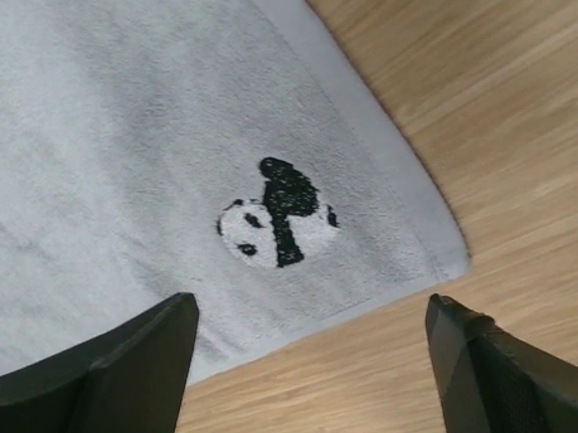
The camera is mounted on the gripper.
Input: which is nearer, pixel x=95, y=368 or pixel x=354, y=301
Output: pixel x=95, y=368
Input: depth of pixel x=529, y=358
Use inches. Digits only.
Output: 3.6
Input: For this image, determine the depth of pixel x=92, y=230. Use inches. Digits only.
Output: 11.2
Input: How far is pixel x=5, y=322 from me, looking through this camera, in inches? Digits only.
Output: 14.8
Input: Can you tell how far pixel x=81, y=64 is from the camera, in inches? Digits only.
Output: 9.1
Input: What is the distance between the camera and pixel x=471, y=122, in inches? Digits only.
Output: 6.9
